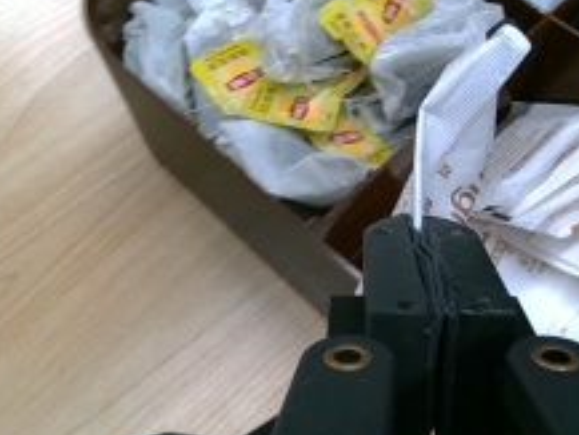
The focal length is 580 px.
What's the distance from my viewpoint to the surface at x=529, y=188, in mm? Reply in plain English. The surface at x=529, y=188 sits 184 mm from the camera.
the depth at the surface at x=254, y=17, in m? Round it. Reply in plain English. The surface at x=254, y=17 sits 0.23 m from the camera.
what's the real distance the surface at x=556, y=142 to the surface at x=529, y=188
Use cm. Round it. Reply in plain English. In the real scene, the surface at x=556, y=142 and the surface at x=529, y=188 are separated by 2 cm, point to point.
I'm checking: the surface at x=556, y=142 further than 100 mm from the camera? Yes.
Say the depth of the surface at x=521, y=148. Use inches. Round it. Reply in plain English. Measured from the camera, the surface at x=521, y=148 is 8 in away.
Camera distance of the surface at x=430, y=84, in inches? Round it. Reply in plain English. The z-distance from the camera to the surface at x=430, y=84 is 8 in.
